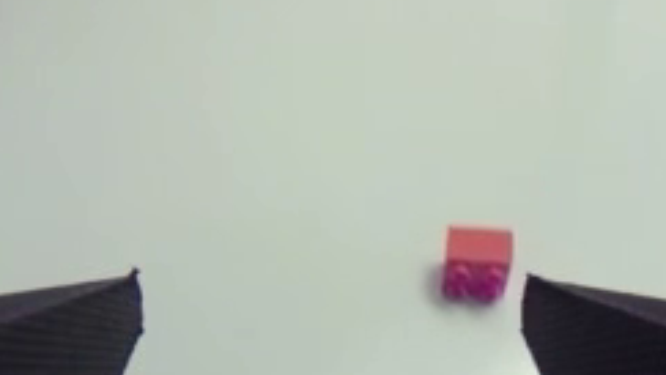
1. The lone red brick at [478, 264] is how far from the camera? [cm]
27.5 cm.
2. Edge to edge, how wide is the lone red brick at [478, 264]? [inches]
1.3 in.
